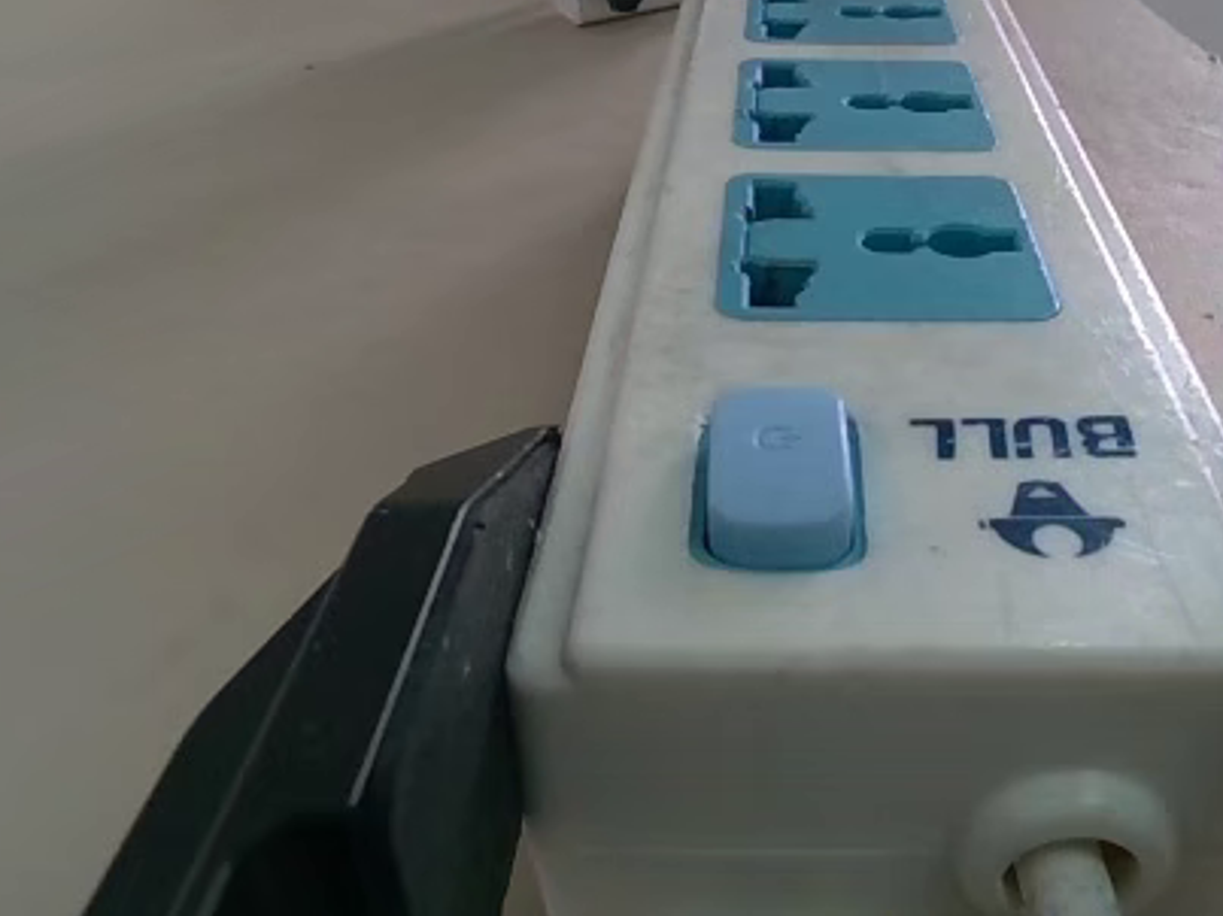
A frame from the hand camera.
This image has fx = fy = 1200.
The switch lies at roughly 8.8 cm from the camera.
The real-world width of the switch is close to 1.1 cm.
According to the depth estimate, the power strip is 8.4 cm from the camera.
